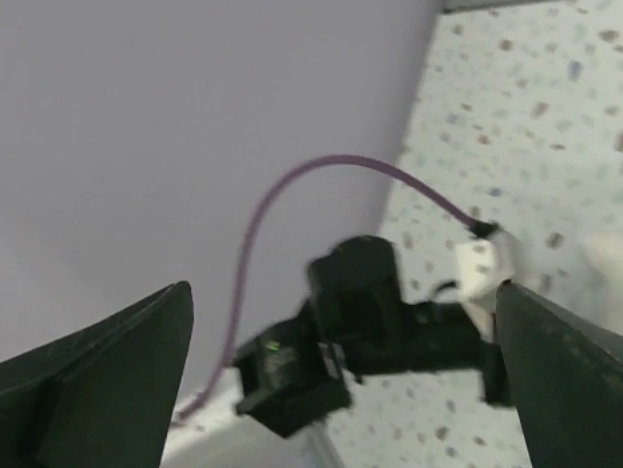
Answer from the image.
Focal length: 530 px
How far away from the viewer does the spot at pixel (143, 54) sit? 68 cm
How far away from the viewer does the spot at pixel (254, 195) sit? 79 cm
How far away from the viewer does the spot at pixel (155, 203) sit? 74 cm
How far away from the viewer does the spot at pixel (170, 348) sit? 13 cm
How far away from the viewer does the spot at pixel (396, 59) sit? 79 cm
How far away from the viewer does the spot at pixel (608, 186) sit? 45 cm
